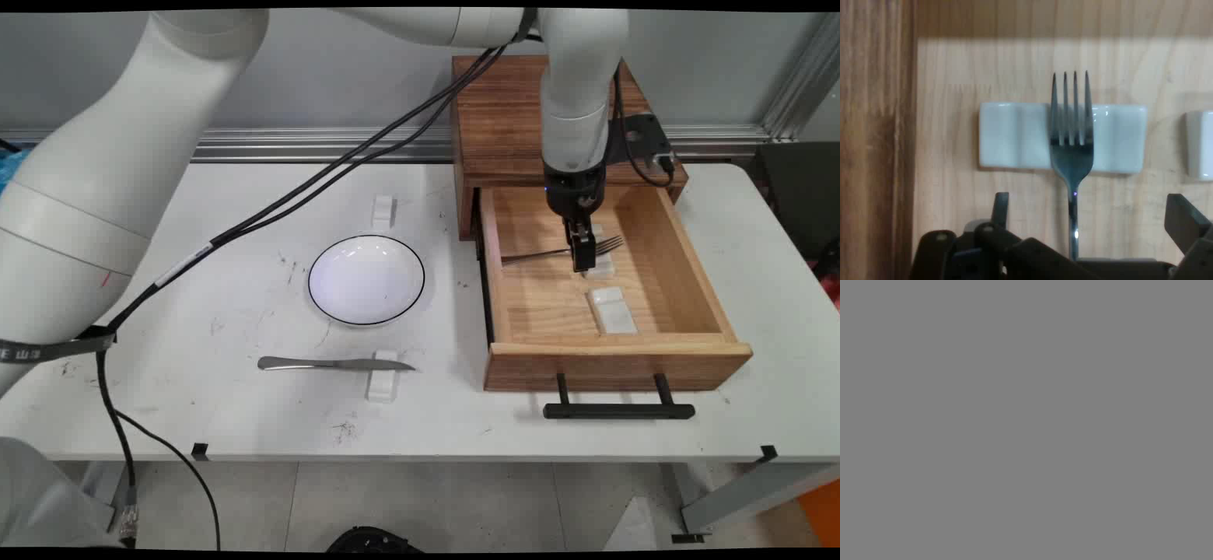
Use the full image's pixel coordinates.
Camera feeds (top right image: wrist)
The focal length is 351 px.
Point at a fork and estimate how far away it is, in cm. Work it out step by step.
Position in the image: (1071, 146)
Edges: (1052, 166), (1092, 165)
Apparent span = √((1092 − 1052)² + (166 − 165)²) = 40 px
Real span ≈ 2.6 cm
Depth = focal length × real span ÷ apparent span = 351 × 2.6 ÷ 40 = 22.8 cm
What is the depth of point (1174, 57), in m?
0.240
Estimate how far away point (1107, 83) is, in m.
0.245
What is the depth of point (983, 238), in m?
0.123
